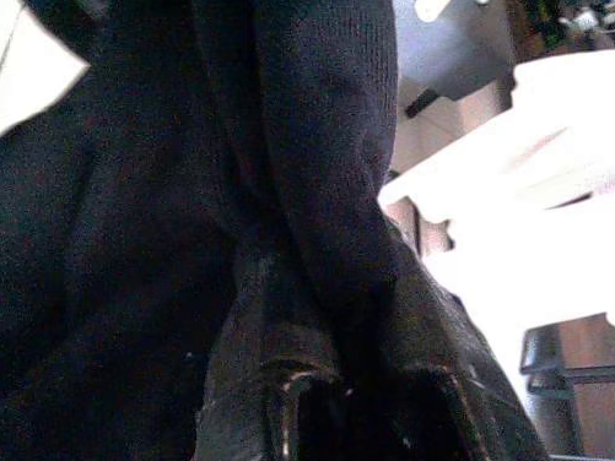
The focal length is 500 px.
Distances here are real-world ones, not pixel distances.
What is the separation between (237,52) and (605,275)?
0.96 metres

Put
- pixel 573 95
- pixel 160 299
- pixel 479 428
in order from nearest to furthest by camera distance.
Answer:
1. pixel 479 428
2. pixel 160 299
3. pixel 573 95

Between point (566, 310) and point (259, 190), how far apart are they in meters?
1.08

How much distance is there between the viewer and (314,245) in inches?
2.55

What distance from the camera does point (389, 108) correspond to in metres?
0.07

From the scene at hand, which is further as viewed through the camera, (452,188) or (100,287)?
(452,188)

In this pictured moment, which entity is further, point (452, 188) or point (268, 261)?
point (452, 188)

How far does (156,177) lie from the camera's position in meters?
0.10

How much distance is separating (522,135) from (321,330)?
0.99m

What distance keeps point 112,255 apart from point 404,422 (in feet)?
0.26

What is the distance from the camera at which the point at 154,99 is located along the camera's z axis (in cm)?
9.9

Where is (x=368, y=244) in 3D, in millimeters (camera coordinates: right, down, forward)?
(8, 2, 65)

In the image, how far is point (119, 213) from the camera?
0.352 feet

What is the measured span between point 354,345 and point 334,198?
0.064 ft

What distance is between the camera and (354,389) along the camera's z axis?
0.208 ft

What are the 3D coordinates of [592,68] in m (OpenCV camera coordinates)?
(0.471, -0.269, 0.820)

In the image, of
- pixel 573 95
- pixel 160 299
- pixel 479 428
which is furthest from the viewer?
pixel 573 95

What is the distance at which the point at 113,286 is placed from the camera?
112 mm

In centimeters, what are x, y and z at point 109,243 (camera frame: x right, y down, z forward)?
(-4.6, 0.3, 11.0)

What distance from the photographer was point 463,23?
1.10m

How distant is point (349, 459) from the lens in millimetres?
60

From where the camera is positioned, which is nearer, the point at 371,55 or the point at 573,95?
the point at 371,55
